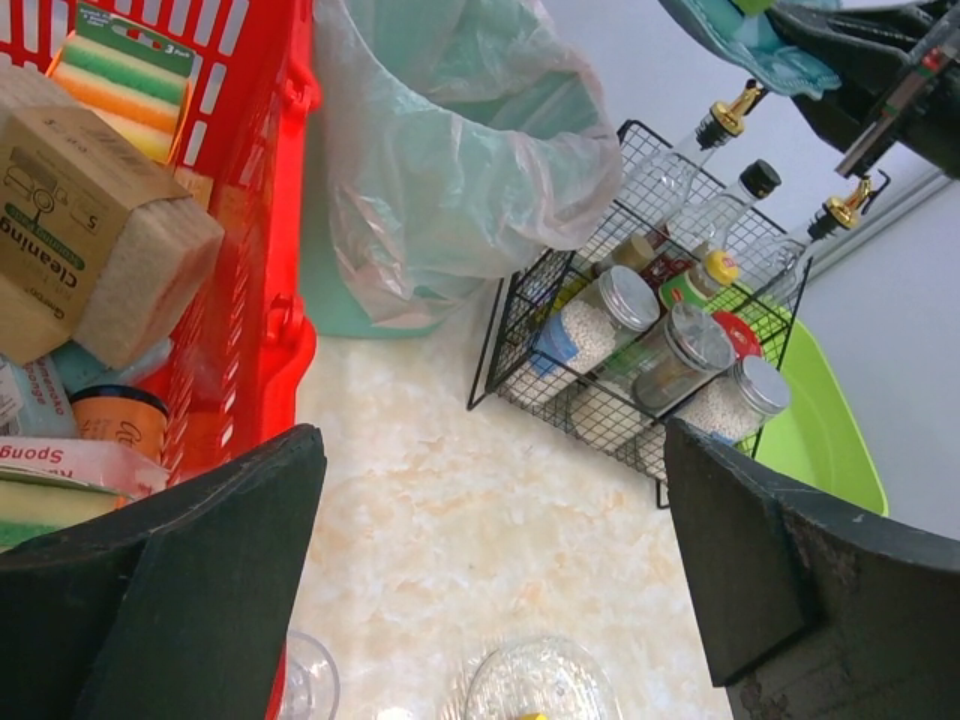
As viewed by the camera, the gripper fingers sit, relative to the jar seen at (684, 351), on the left.
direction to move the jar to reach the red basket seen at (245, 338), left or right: left
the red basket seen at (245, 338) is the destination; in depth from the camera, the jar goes closer
